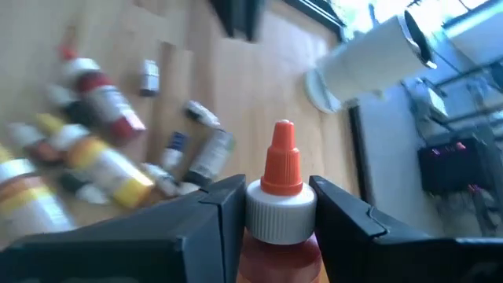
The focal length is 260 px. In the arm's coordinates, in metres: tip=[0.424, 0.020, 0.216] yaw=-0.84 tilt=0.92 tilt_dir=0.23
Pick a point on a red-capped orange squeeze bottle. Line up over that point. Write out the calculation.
Red-capped orange squeeze bottle: pixel (280, 252)
Spot straight below the gripper: (159, 228)
Gap right in the image ≈ -0.008 m, after correcting for the viewing angle (in raw pixels, the point is right of the landing spot)
Gap up in the image ≈ -0.027 m
Image right, in the arm's axes = (cos(yaw), sin(yaw)) = (cos(-0.84), sin(-0.84)) = (0.667, -0.745)
Image up, in the arm's axes = (-sin(yaw), cos(yaw)) = (0.745, 0.667)
Move = gap right · image right + gap up · image up = -0.008 · (0.667, -0.745) + (-0.027) · (0.745, 0.667) = (-0.025, -0.012) m
New position = tip + move = (0.424, 0.020) + (-0.025, -0.012) = (0.399, 0.008) m
Length of the move = √((-0.025)² + (-0.012)²) = 0.028 m
Lined up before the move (within 0.02 m)? 0.028 ≥ 0.02, so no
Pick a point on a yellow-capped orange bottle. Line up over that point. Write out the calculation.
Yellow-capped orange bottle: pixel (91, 157)
Spot straight below the gripper: (159, 228)
Gap right in the image ≈ -0.079 m
Gap up in the image ≈ 0.054 m
Image right, in the arm's axes = (cos(yaw), sin(yaw)) = (cos(-0.84), sin(-0.84)) = (0.667, -0.745)
Image up, in the arm's axes = (-sin(yaw), cos(yaw)) = (0.745, 0.667)
Move = gap right · image right + gap up · image up = -0.079 · (0.667, -0.745) + 0.054 · (0.745, 0.667) = (-0.012, 0.095) m
New position = tip + move = (0.424, 0.020) + (-0.012, 0.095) = (0.412, 0.115) m
Length of the move = √((-0.012)² + 0.095²) = 0.096 m
Lined up before the move (within 0.02 m)? 0.096 ≥ 0.02, so no
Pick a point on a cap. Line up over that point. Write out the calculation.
Cap: pixel (27, 134)
Spot straight below the gripper: (159, 228)
Gap right in the image ≈ -0.135 m
Gap up in the image ≈ 0.074 m
Image right, in the arm's axes = (cos(yaw), sin(yaw)) = (cos(-0.84), sin(-0.84)) = (0.667, -0.745)
Image up, in the arm's axes = (-sin(yaw), cos(yaw)) = (0.745, 0.667)
Move = gap right · image right + gap up · image up = -0.135 · (0.667, -0.745) + 0.074 · (0.745, 0.667) = (-0.035, 0.150) m
New position = tip + move = (0.424, 0.020) + (-0.035, 0.150) = (0.389, 0.170) m
Length of the move = √((-0.035)² + 0.150²) = 0.154 m
Lined up before the move (within 0.02 m)? 0.154 ≥ 0.02, so no
